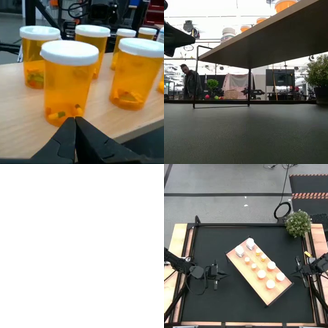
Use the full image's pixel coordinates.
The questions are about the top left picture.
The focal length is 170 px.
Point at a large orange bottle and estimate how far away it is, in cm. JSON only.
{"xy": [68, 77], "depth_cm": 12.5}
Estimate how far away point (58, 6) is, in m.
2.61
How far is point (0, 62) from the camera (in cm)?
302.9
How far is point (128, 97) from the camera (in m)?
0.17
